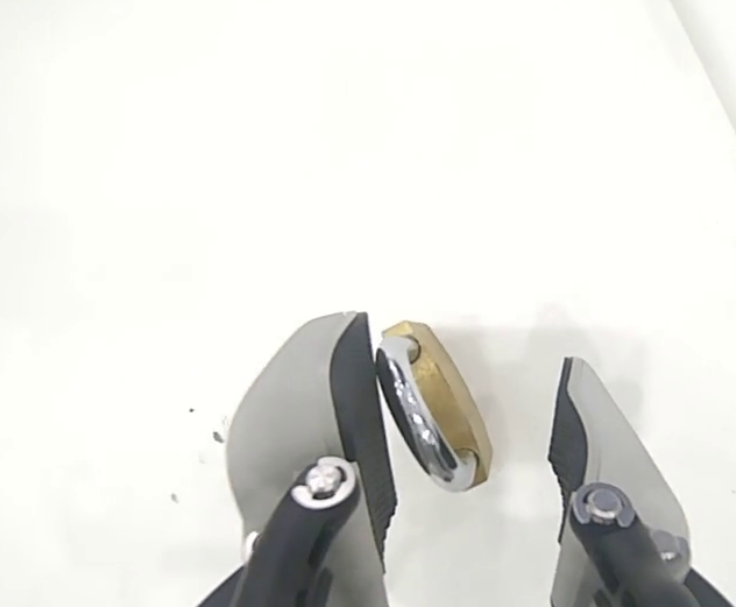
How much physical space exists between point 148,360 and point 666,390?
0.166m

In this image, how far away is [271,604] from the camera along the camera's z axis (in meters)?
0.069

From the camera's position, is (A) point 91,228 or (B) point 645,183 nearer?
(B) point 645,183

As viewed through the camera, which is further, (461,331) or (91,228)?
(91,228)

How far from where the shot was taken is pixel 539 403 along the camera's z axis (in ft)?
0.530

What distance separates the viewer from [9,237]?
8.37 inches

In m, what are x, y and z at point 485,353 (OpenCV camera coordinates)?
(0.035, 0.015, 0.167)

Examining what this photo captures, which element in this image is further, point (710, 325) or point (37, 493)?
point (37, 493)

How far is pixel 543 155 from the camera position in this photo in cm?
16.5

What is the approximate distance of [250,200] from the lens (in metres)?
0.189

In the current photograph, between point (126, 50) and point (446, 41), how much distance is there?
0.104m

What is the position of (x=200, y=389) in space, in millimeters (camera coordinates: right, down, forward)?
(-54, 28, 192)

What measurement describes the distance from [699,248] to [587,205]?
0.115ft

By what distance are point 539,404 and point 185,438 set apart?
11.6 centimetres

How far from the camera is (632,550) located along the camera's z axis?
0.216ft

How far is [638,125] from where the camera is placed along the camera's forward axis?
6.21 inches

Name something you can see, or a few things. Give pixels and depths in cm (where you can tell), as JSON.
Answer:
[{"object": "white counter", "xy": [99, 107], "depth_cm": 20.5}, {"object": "brass padlock", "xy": [445, 409]}]

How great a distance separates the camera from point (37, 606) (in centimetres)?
20.7
